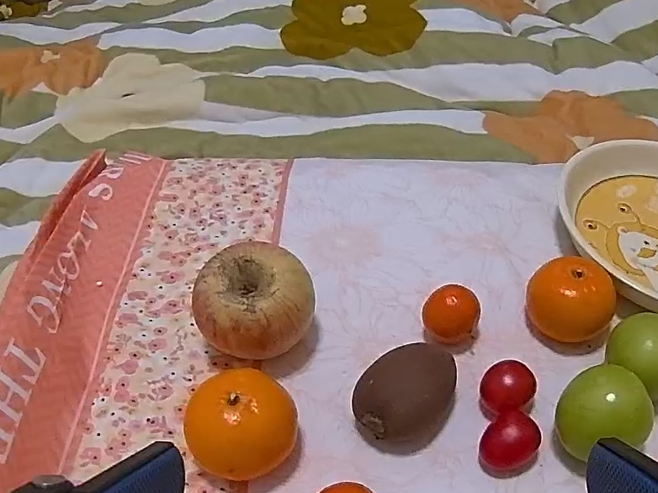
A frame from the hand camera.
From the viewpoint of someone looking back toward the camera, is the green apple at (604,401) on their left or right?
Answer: Left
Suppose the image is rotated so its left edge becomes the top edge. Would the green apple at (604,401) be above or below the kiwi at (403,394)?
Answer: Below
